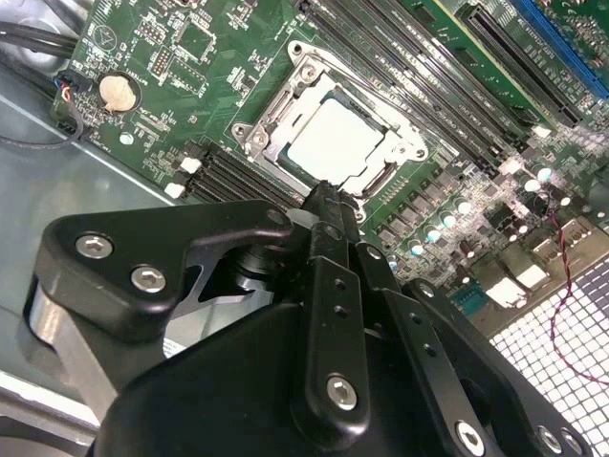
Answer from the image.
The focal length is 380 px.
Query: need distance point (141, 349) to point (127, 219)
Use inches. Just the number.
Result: 1.1
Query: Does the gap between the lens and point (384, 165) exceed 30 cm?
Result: no
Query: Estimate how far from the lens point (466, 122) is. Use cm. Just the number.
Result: 21.7
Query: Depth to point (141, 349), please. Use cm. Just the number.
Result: 6.8
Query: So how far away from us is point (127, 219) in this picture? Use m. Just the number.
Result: 0.080
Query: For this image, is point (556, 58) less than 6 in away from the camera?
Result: no
